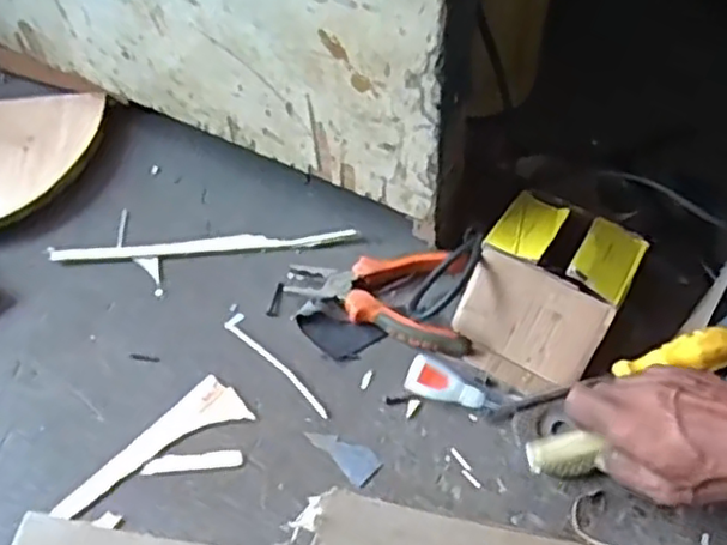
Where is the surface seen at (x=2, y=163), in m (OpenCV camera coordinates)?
(-0.325, -0.098, 0.723)

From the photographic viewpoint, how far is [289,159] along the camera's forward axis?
0.679 m

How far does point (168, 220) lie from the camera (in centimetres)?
71.6

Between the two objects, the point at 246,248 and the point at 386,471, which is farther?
the point at 246,248

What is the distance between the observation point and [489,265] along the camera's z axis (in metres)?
0.632

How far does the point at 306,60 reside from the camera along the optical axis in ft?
1.882

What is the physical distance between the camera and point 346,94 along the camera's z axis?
57.8cm

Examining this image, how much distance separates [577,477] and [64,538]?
351 millimetres

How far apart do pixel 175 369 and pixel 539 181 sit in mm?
362

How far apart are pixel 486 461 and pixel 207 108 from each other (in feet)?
1.231

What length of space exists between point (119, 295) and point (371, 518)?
301 millimetres

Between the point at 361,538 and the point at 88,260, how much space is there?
0.350m

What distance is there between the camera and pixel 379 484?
1.889 feet

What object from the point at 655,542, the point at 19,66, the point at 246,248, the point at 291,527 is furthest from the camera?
the point at 19,66

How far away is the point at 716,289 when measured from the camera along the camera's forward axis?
671 millimetres

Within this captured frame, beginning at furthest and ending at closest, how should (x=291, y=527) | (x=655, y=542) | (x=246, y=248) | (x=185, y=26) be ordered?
(x=246, y=248), (x=185, y=26), (x=655, y=542), (x=291, y=527)

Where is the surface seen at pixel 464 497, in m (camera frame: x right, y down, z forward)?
(0.074, 0.166, 0.572)

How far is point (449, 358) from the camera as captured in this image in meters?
0.633

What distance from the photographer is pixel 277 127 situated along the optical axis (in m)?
0.653

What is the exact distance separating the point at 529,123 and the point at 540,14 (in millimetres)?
102

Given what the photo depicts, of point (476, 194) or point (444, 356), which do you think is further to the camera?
point (476, 194)

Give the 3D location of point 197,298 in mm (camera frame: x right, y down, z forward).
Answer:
(-140, 22, 668)

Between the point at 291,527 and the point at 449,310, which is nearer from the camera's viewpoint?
the point at 291,527
